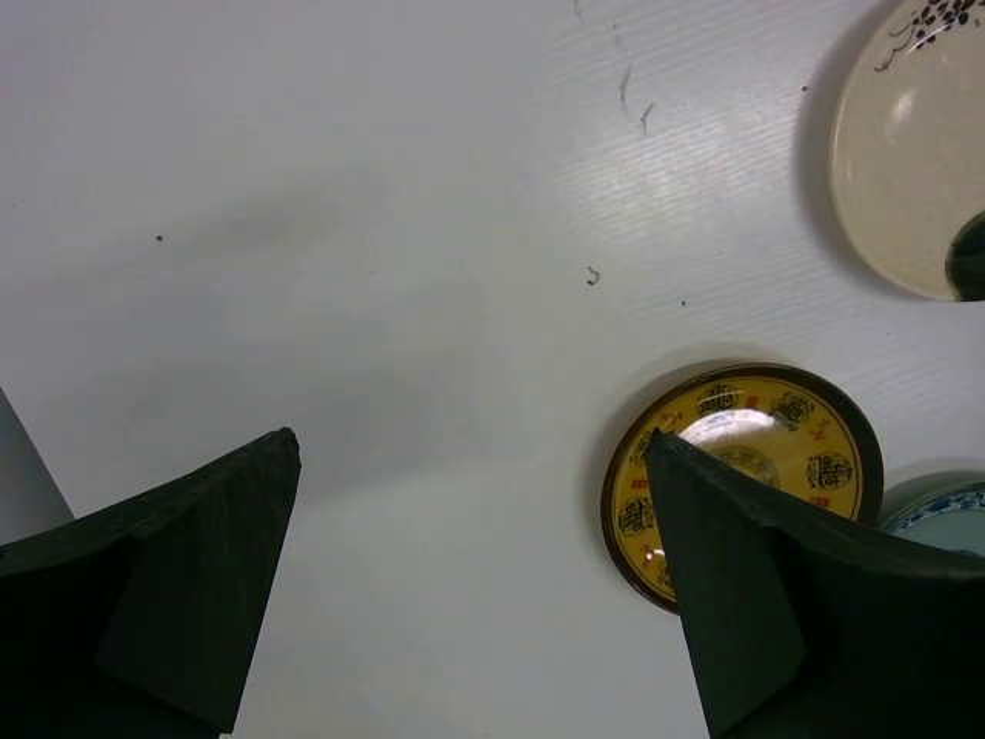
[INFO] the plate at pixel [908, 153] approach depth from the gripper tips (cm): 18.2
